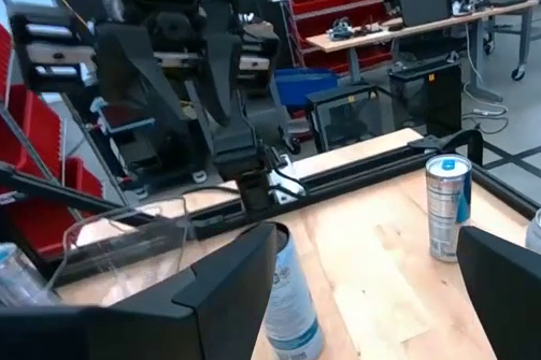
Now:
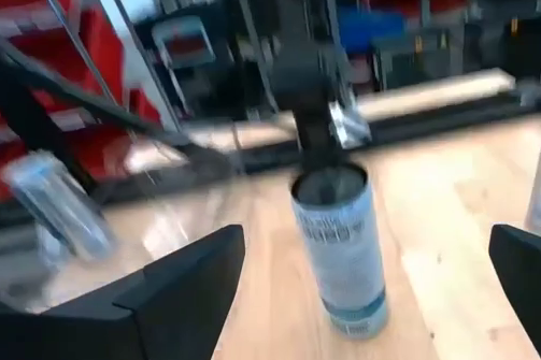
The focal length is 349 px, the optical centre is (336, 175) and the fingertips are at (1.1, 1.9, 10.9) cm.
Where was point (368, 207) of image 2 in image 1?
[292, 257]
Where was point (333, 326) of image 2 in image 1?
[279, 358]
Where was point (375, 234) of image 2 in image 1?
[302, 277]
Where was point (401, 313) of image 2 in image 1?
[334, 339]
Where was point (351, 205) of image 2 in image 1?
[278, 256]
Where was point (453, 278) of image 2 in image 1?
[374, 304]
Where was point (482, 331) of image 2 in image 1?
[397, 343]
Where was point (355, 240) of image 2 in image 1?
[283, 283]
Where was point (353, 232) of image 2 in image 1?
[281, 277]
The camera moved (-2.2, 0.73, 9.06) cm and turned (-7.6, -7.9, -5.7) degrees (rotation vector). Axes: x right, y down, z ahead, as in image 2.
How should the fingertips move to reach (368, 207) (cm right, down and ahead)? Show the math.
Same point in image 1: (292, 257)
Lens distortion: small
Without the rotation = (292, 257) rotated by (7.6, 7.9, 5.7) degrees = (335, 207)
Parallax in x = 335 - 368 = -33 px
Pixels from centre = 335 - 336 = -1 px
Depth = (focal length * move right - pixels from centre * move ahead) / parallax = (349 * (-2.2) - (-1) * 9.06) / (-33) = (-767.8 - (-9.06)) / (-33) = -758.74 / (-33) = 23.0 cm
Right of the camera = (x - centre x) * depth / focal length = (368 - 336) * 23.0 / 349 = 2.1 cm
Down from the camera = (y - centre y) * depth / focal length = (207 - 175) * 23.0 / 349 = 2.1 cm
Offset = (right, down, depth) - fingertips = (2.1, 2.1, 23.0) - (1.1, 1.9, 10.9) = (1.0, 0.2, 12.1) cm
Is that point where the fingertips would close? no
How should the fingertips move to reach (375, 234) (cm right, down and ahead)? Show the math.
Same point in image 1: (302, 277)
Lens distortion: small
Without the rotation = (302, 277) rotated by (7.6, 7.9, 5.7) degrees = (343, 227)
Parallax in x = 343 - 375 = -32 px
Pixels from centre = 343 - 336 = 7 px
Depth = (focal length * move right - pixels from centre * move ahead) / parallax = (349 * (-2.2) - 7 * 9.06) / (-32) = (-767.8 - 63.42) / (-32) = -831.22 / (-32) = 26.0 cm
Right of the camera = (x - centre x) * depth / focal length = (375 - 336) * 26.0 / 349 = 2.9 cm
Down from the camera = (y - centre y) * depth / focal length = (234 - 175) * 26.0 / 349 = 4.4 cm
Offset = (right, down, depth) - fingertips = (2.9, 4.4, 26.0) - (1.1, 1.9, 10.9) = (1.8, 2.5, 15.1) cm
Is that point where the fingertips would close? no
